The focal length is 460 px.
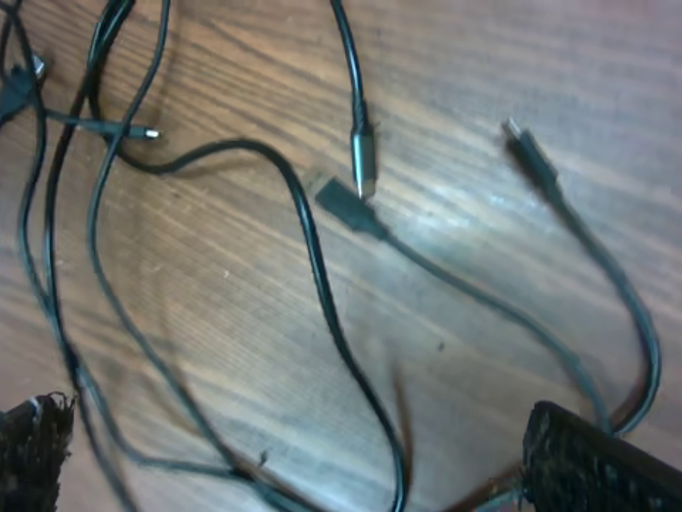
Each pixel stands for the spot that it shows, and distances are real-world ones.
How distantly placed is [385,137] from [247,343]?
0.398 feet

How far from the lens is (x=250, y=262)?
23.2 cm

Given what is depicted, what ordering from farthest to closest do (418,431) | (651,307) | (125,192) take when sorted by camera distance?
(125,192) > (418,431) > (651,307)

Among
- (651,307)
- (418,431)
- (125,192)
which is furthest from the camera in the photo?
(125,192)

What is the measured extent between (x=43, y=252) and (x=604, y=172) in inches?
11.60

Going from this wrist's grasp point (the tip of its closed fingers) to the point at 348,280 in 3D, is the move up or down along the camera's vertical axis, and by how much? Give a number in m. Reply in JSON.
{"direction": "up", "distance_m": 0.023}

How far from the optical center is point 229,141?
0.234 meters

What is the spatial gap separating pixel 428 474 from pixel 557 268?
0.351 ft

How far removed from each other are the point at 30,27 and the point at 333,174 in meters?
0.217

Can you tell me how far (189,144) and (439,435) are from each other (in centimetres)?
19.0

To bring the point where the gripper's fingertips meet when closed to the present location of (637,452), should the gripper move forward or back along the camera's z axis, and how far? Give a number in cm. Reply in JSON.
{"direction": "back", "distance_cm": 2.1}

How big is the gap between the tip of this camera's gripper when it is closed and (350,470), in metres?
0.142

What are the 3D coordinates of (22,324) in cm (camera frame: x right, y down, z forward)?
(-19.5, 4.2, 26.6)

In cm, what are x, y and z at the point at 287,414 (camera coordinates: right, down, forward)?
(-2.7, 7.8, 22.7)

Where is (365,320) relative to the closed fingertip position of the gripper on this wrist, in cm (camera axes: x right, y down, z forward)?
(1.9, -0.4, 12.4)

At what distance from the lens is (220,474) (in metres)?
0.235

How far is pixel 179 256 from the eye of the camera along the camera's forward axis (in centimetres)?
24.1

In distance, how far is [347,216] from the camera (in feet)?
0.700

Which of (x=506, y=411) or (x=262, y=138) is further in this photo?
(x=262, y=138)

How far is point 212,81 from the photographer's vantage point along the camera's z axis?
23.7cm

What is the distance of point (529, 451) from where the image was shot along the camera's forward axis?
0.098 metres

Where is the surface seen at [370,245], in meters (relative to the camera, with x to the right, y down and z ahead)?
(0.013, -0.005, 0.218)

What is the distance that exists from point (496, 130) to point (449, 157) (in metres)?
0.022

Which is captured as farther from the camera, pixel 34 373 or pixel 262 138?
pixel 34 373

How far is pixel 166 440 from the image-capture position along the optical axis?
242 mm

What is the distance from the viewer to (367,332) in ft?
0.716

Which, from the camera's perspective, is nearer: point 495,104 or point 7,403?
point 495,104
